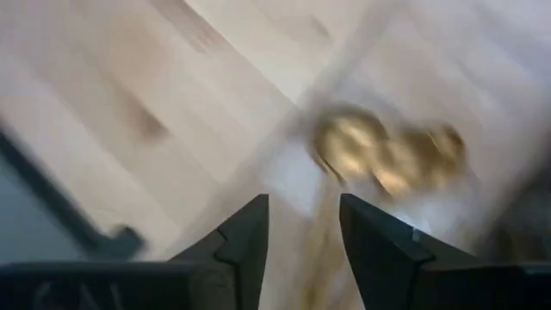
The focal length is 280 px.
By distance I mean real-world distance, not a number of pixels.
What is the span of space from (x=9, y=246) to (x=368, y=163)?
0.29 meters

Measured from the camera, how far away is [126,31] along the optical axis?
248 mm

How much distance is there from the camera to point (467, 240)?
0.742 ft

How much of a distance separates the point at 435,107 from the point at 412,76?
3.5 centimetres

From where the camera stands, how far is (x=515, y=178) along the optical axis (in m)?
0.24

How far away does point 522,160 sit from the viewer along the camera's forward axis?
0.24 metres

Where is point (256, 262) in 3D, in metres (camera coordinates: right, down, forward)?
(-0.006, 0.029, 0.077)

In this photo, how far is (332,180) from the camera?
0.760 ft

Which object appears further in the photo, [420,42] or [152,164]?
[420,42]

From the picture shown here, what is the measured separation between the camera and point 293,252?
22.1 centimetres

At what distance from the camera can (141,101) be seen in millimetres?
238

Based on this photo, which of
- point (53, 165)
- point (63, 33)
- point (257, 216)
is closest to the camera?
point (257, 216)

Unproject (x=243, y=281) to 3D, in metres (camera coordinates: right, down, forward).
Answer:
(-0.008, 0.028, 0.062)

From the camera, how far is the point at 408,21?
263 mm

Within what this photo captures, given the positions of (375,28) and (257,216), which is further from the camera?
(375,28)

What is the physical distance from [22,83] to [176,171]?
6.07 inches

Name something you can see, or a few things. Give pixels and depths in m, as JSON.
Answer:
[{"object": "gold spoons", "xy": [383, 155], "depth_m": 0.235}]

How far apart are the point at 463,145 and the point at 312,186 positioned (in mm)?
140
